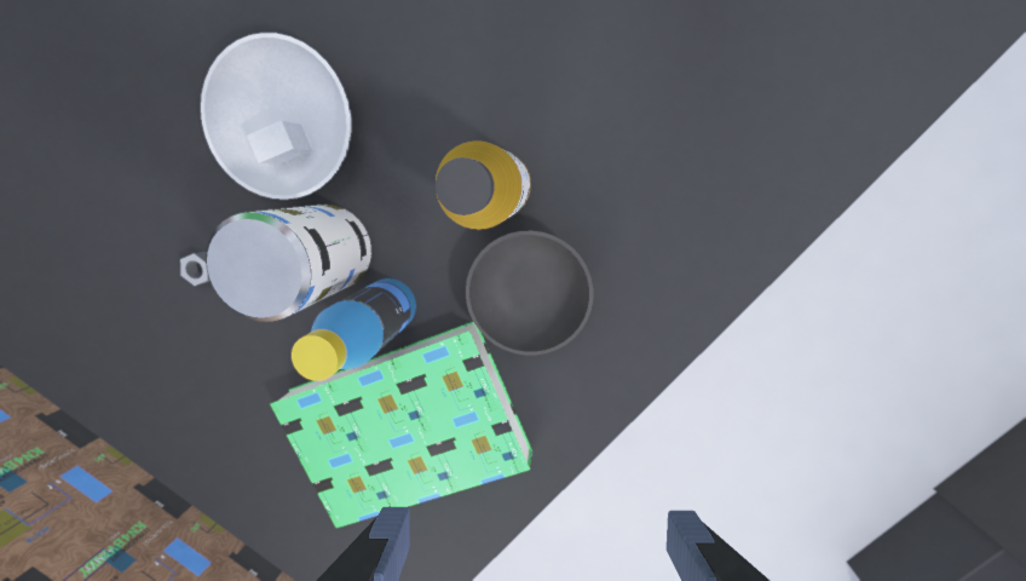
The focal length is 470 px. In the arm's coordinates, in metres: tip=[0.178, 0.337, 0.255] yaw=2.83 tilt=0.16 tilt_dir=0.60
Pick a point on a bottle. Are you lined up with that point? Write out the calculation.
Bottle: at (476, 184)
Spot straight below the gripper: (552, 320)
Gap right in the image ≈ -0.043 m
Gap up in the image ≈ 0.113 m
Image right, in the arm's axes = (cos(yaw), sin(yaw)) = (cos(2.83), sin(2.83)) = (-0.952, 0.307)
Image up, in the arm's axes = (-sin(yaw), cos(yaw)) = (-0.307, -0.952)
Move = gap right × image right + gap up × image up = -0.043 × (-0.952, 0.307) + 0.113 × (-0.307, -0.952) = (0.006, -0.121) m
Target = tip + move = (0.178, 0.337) + (0.006, -0.121) = (0.184, 0.216) m
Length of the move = √(0.006² + (-0.121)²) = 0.121 m
Lined up (within 0.02 m)? 0.121 ≥ 0.02, so no
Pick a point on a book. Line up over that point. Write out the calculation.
Book: at (405, 426)
Spot straight below the gripper: (552, 320)
Gap right in the image ≈ -0.125 m
Gap up in the image ≈ -0.097 m
Image right, in the arm's axes = (cos(yaw), sin(yaw)) = (cos(2.83), sin(2.83)) = (-0.952, 0.307)
Image up, in the arm's axes = (-sin(yaw), cos(yaw)) = (-0.307, -0.952)
Move = gap right × image right + gap up × image up = -0.125 × (-0.952, 0.307) + (-0.097) × (-0.307, -0.952) = (0.149, 0.054) m
Target = tip + move = (0.178, 0.337) + (0.149, 0.054) = (0.327, 0.391) m
Length of the move = √(0.149² + 0.054²) = 0.158 m
Lined up before moving (within 0.02 m)? 0.158 ≥ 0.02, so no
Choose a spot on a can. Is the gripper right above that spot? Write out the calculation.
Can: at (286, 259)
Spot straight below the gripper: (552, 320)
Gap right in the image ≈ -0.174 m
Gap up in the image ≈ 0.064 m
Image right, in the arm's axes = (cos(yaw), sin(yaw)) = (cos(2.83), sin(2.83)) = (-0.952, 0.307)
Image up, in the arm's axes = (-sin(yaw), cos(yaw)) = (-0.307, -0.952)
Move = gap right × image right + gap up × image up = -0.174 × (-0.952, 0.307) + 0.064 × (-0.307, -0.952) = (0.146, -0.114) m
Target = tip + move = (0.178, 0.337) + (0.146, -0.114) = (0.324, 0.223) m
Length of the move = √(0.146² + (-0.114)²) = 0.185 m
Lined up (within 0.02 m)? 0.185 ≥ 0.02, so no
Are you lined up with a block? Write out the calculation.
Block: at (278, 143)
Spot straight below the gripper: (552, 320)
Gap right in the image ≈ -0.218 m
Gap up in the image ≈ 0.141 m
Image right, in the arm's axes = (cos(yaw), sin(yaw)) = (cos(2.83), sin(2.83)) = (-0.952, 0.307)
Image up, in the arm's axes = (-sin(yaw), cos(yaw)) = (-0.307, -0.952)
Move = gap right × image right + gap up × image up = -0.218 × (-0.952, 0.307) + 0.141 × (-0.307, -0.952) = (0.164, -0.201) m
Target = tip + move = (0.178, 0.337) + (0.164, -0.201) = (0.342, 0.136) m
Length of the move = √(0.164² + (-0.201)²) = 0.259 m
Lined up (within 0.02 m)? 0.259 ≥ 0.02, so no
